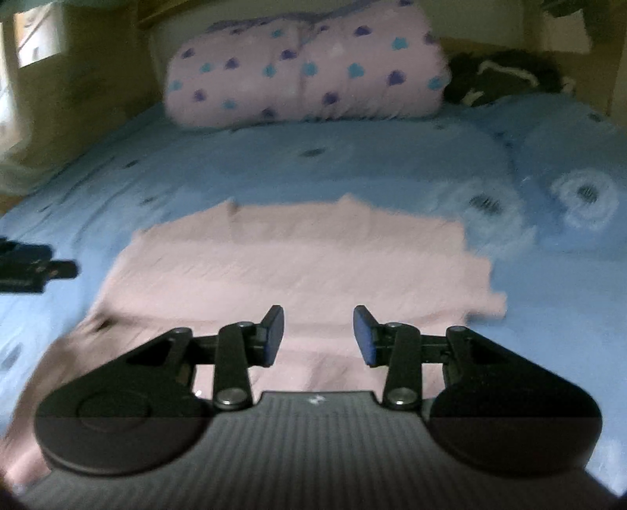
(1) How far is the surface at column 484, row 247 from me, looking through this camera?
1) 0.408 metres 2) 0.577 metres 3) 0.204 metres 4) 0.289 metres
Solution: 4)
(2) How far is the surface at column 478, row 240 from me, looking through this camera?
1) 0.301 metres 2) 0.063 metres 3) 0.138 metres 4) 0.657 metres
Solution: 1)
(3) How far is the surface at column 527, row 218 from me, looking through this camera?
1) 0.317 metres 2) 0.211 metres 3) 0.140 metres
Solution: 1)
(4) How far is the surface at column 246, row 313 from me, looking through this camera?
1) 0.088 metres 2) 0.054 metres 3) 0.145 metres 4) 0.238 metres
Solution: 4)
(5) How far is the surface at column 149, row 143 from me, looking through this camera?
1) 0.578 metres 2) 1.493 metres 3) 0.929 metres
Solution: 3)
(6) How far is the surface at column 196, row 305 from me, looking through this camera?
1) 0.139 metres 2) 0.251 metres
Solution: 2)
